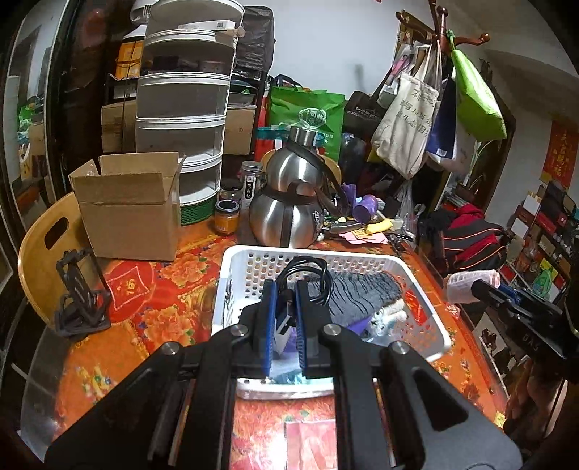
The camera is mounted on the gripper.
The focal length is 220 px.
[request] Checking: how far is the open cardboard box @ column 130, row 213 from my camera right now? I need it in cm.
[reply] around 33.6 cm
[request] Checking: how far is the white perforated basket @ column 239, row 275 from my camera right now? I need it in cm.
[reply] around 33.4 cm
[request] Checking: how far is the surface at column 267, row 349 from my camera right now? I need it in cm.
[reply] around 6.8 cm
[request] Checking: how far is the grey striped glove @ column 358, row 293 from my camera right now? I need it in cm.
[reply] around 27.8 cm
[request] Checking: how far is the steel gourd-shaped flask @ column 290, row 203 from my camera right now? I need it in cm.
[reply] around 42.7 cm
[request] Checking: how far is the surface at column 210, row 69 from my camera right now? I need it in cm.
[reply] around 40.1 cm
